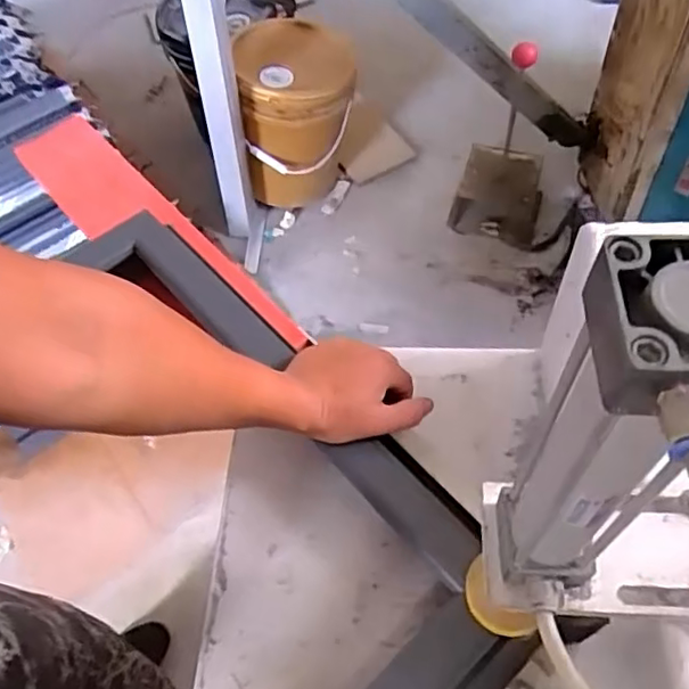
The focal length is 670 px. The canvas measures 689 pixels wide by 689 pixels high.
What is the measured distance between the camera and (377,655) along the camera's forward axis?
0.559 metres

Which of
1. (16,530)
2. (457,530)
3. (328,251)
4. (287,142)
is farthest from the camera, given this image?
(328,251)

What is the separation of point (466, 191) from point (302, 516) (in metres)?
1.212

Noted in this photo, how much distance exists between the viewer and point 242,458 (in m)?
0.649

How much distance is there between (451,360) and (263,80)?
1.093 m

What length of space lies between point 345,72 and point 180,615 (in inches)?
49.55

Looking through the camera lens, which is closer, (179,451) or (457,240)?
(179,451)

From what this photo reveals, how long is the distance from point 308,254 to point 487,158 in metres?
0.520

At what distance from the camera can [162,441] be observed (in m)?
1.451

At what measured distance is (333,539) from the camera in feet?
1.985

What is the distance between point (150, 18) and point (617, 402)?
261.3 centimetres

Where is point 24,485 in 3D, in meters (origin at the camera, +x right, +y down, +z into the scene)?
(-0.686, 0.300, 1.474)

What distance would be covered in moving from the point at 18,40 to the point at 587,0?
1.931 m

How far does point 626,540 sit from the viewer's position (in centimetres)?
38.5

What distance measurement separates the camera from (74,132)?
0.895 metres

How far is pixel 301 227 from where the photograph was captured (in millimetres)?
1777

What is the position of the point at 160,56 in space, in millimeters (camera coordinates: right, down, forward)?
(-652, -1018, 2313)

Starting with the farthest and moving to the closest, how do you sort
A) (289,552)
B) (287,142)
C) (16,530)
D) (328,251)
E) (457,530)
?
(328,251) > (287,142) > (16,530) > (289,552) > (457,530)

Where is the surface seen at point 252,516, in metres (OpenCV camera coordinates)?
(-0.083, 0.154, 0.620)

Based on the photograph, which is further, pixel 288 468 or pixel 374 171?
pixel 374 171

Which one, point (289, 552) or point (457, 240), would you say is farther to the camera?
point (457, 240)

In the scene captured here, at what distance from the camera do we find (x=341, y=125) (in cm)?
155.8

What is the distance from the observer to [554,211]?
1698mm
